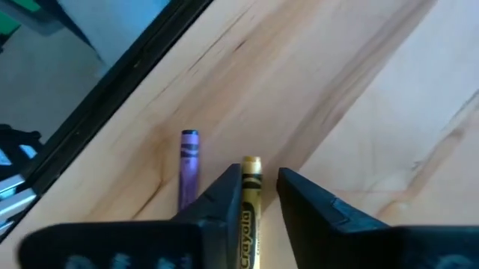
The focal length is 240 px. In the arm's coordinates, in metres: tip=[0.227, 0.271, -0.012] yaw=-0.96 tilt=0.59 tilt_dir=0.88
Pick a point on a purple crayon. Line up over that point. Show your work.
Purple crayon: at (188, 166)
Going straight down, the gripper lands at: (268, 175)
Offset right in the image ≈ -0.037 m
Offset up in the image ≈ 0.004 m
Image right, in the arm's axes = (cos(yaw), sin(yaw)) = (cos(-0.96), sin(-0.96)) = (0.574, -0.819)
Image up, in the arm's axes = (-sin(yaw), cos(yaw)) = (0.819, 0.574)
Move = offset right × image right + offset up × image up = -0.037 × (0.574, -0.819) + 0.004 × (0.819, 0.574) = (-0.018, 0.033) m
Target = tip + move = (0.227, 0.271) + (-0.018, 0.033) = (0.209, 0.304) m
Length of the move = √((-0.018)² + 0.033²) = 0.038 m
Already lined up (within 0.02 m)? 0.038 ≥ 0.02, so no
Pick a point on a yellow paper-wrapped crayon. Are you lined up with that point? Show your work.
Yellow paper-wrapped crayon: at (251, 196)
Going straight down, the gripper lands at: (268, 175)
Offset right in the image ≈ -0.007 m
Offset up in the image ≈ -0.008 m
Image right, in the arm's axes = (cos(yaw), sin(yaw)) = (cos(-0.96), sin(-0.96)) = (0.574, -0.819)
Image up, in the arm's axes = (-sin(yaw), cos(yaw)) = (0.819, 0.574)
Move = offset right × image right + offset up × image up = -0.007 × (0.574, -0.819) + (-0.008) × (0.819, 0.574) = (-0.011, 0.001) m
Target = tip + move = (0.227, 0.271) + (-0.011, 0.001) = (0.216, 0.272) m
Length of the move = √((-0.011)² + 0.001²) = 0.011 m
Lined up (within 0.02 m)? 0.011 < 0.02, so yes
